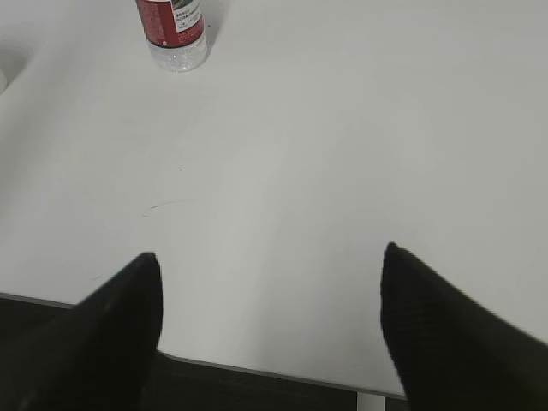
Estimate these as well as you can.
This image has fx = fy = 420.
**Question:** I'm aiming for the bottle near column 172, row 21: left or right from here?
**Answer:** left

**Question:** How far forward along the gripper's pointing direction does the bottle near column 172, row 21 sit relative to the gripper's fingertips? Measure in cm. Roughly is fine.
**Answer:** 35

